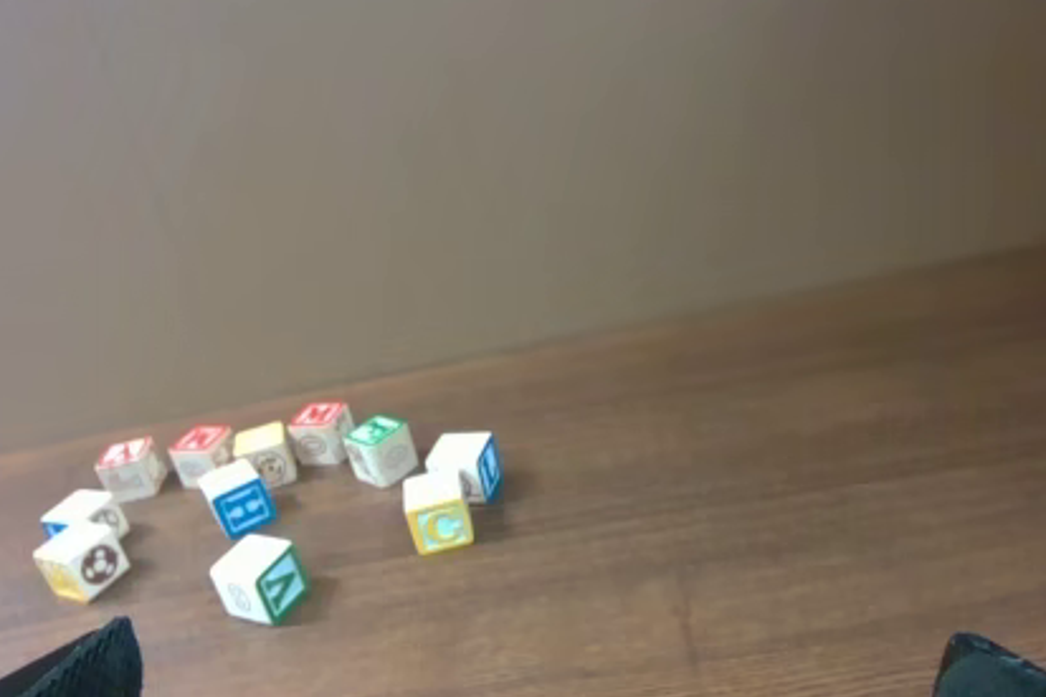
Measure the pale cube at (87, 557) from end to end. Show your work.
Physical size ≈ 4.1 cm
Edge pixels: (49, 585), (115, 538)
Size in the image = √((115 - 49)² + (585 - 538)²) = 81 px
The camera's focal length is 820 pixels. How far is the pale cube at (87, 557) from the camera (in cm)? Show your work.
Depth = focal length · physical size / size in the image = 820 · 4.1 / 81 = 41.5 cm
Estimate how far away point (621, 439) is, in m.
0.490
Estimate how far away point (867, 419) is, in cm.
45.9
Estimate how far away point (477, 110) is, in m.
0.563
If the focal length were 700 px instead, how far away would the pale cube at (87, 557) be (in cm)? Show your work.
Depth = focal length · physical size / size in the image = 700 · 4.1 / 81 = 35.4 cm
